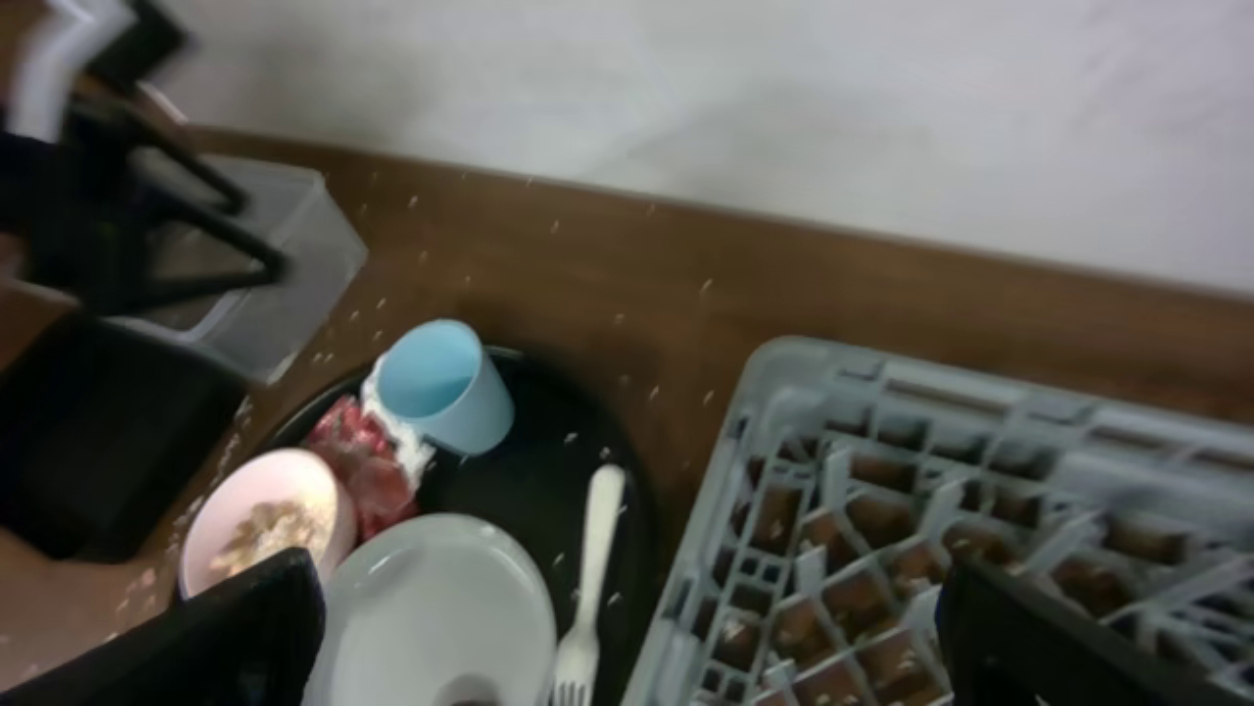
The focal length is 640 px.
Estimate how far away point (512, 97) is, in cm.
56.8
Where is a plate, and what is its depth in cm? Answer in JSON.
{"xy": [441, 634], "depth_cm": 41.4}
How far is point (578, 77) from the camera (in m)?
0.515
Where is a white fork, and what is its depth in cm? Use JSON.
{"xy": [577, 650], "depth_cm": 37.6}
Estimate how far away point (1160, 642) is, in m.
0.314
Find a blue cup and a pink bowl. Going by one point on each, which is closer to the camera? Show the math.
Blue cup: at (463, 399), depth ≈ 41.3 cm
Pink bowl: at (285, 473), depth ≈ 47.4 cm
Depths: 41.3 < 47.4
Closer: blue cup
